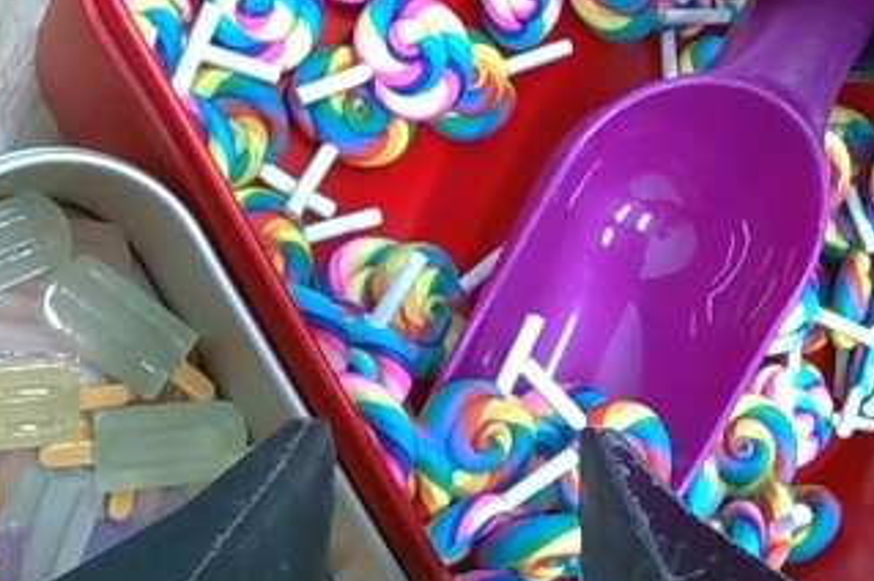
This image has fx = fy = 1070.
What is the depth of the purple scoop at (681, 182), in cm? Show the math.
Actual span ≈ 5.5 cm
Edge pixels: (575, 129), (818, 250)
Span in the image = √((818 - 575)² + (250 - 129)²) = 271 px
Depth = focal length · actual span / span in the image = 1070 · 5.5 / 271 = 21.7 cm
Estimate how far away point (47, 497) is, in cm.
18.3
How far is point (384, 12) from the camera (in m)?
0.219
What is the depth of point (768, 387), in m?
0.249
